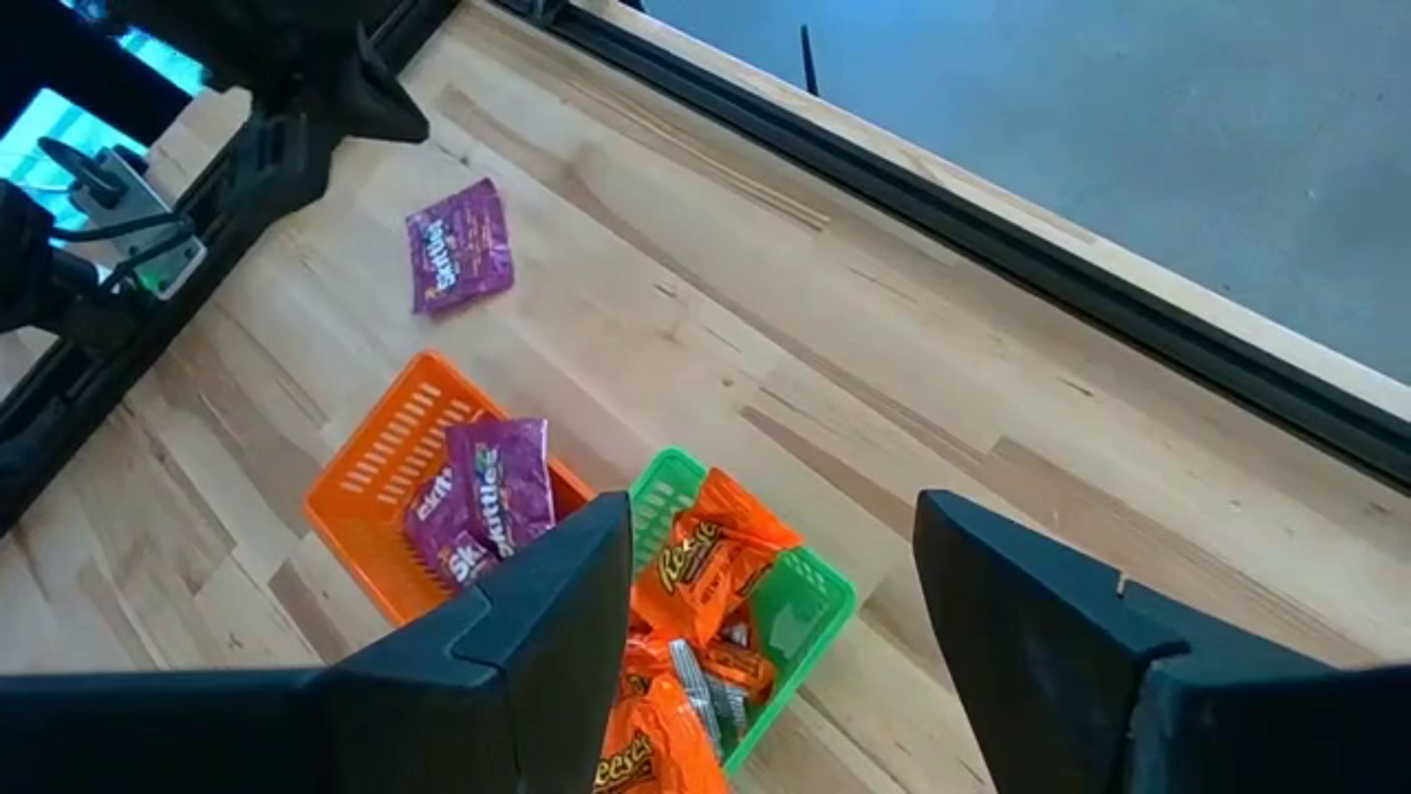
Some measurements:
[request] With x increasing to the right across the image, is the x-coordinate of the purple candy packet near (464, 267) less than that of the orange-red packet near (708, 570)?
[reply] yes
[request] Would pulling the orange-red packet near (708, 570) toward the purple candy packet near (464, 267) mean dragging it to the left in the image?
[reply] yes
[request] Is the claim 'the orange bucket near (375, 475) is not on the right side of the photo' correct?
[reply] yes
